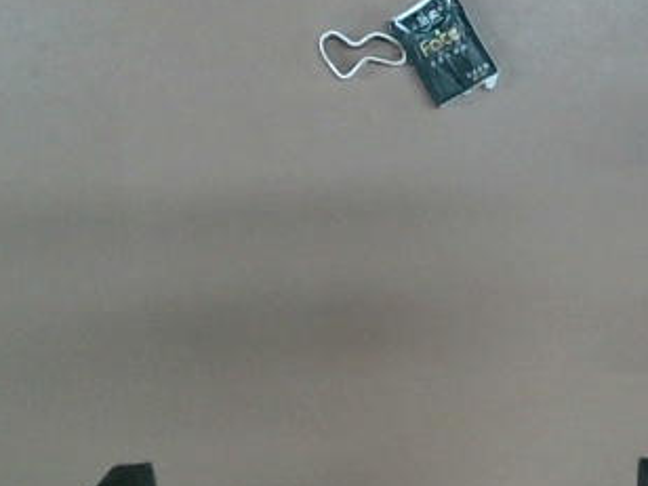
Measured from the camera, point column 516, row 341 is sixty-four centimetres away.
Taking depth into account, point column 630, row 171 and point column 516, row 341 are sixteen centimetres apart.
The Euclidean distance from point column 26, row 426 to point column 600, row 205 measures fifty centimetres.
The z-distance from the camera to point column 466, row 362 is sixty-five centimetres.
